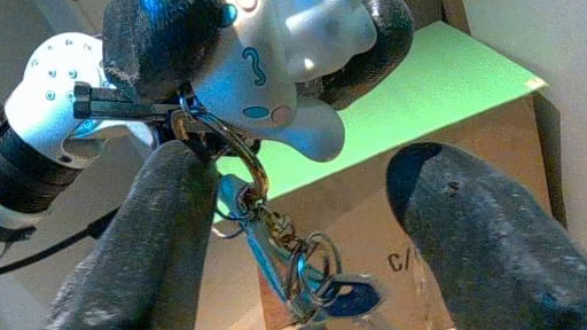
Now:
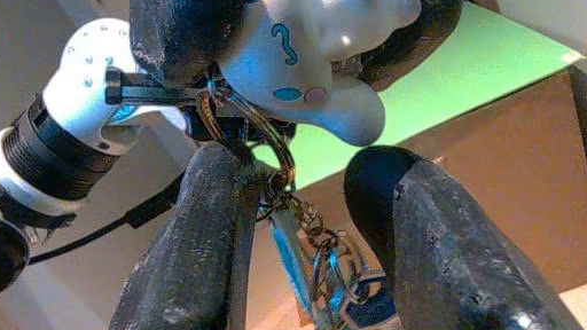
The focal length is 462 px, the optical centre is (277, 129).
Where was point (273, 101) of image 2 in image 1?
moved
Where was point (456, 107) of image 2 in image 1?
[425, 126]
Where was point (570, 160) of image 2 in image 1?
[531, 181]
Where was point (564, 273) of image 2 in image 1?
hidden
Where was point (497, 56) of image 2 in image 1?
[465, 78]
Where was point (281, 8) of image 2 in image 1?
moved
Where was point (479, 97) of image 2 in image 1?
[447, 118]
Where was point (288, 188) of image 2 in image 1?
moved
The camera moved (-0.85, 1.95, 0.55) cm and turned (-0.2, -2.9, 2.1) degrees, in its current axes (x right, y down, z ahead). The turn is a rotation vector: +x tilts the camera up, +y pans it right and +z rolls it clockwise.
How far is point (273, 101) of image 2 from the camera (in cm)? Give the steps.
Match in image 1: it moved, so can't triangulate
Estimated depth ≈ 9.3 cm
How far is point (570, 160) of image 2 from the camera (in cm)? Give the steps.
Match in image 1: (531, 181)
Lens distortion: small
With the camera's turn undone = (531, 181) rotated by (0.2, 2.9, -2.1) degrees = (564, 171)
Disparity in y = 171 - 160 = 11 px
Pixels from centre = 171 - 129 = 42 px
Depth = (focal length × move down - pixels from centre × move ahead) / disparity = (462 × 1.95 - 42 × 0.55) / 11 = (900.9 - 23.1) / 11 = 877.8 / 11 = 79.8 cm
